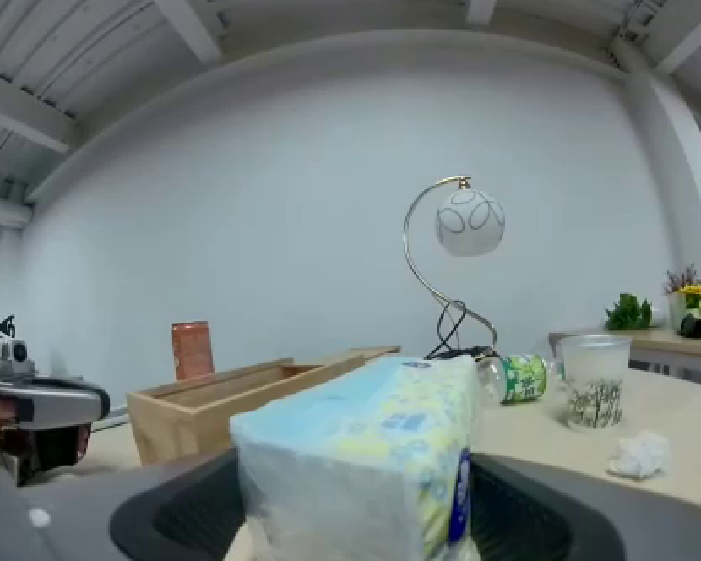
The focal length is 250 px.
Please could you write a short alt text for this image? A gripper holding a plastic-wrapped pack in front of a table with a wooden box and a curved lamp.
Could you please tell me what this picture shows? A gripper with dark pads holds a plastic-wrapped pack, apparently of tissues, above a table with a wooden box, a lamp, a bottle, a cup and a few other items.
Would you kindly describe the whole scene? A soft, plastic-wrapped pack in light blue, white and yellow-green is held between dark gripper pads in the foreground. Behind it, a pale table holds an open wooden box, a reddish can-like object, a curved lamp with a round white shade, a bottle lying on its side, a translucent cup and a crumpled white piece. A plain pale wall rises behind the table to a white beamed ceiling, with some greenery and flowers off to the right.
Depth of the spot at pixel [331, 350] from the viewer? Roughly 67.6 centimeters.
